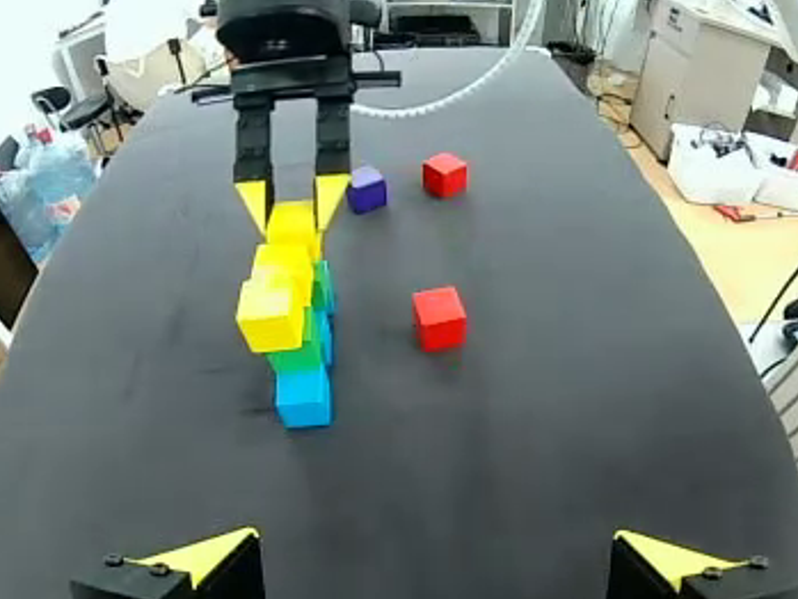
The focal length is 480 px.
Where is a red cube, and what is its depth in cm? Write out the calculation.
Pixel: (440, 312)
Edges: (435, 288), (445, 349)
Size in the image = √((445 - 435)² + (349 - 288)²) = 62 px
True size ≈ 4.3 cm
Distance = focal length · true size / size in the image = 480 · 4.3 / 62 = 33.3 cm
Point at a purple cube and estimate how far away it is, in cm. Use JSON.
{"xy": [369, 186], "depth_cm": 41.3}
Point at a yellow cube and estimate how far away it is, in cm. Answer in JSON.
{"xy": [270, 318], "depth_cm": 25.1}
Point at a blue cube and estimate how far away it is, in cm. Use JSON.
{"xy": [302, 392], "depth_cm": 28.6}
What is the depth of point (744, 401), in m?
0.317
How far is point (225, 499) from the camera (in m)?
0.281
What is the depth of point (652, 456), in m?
0.296
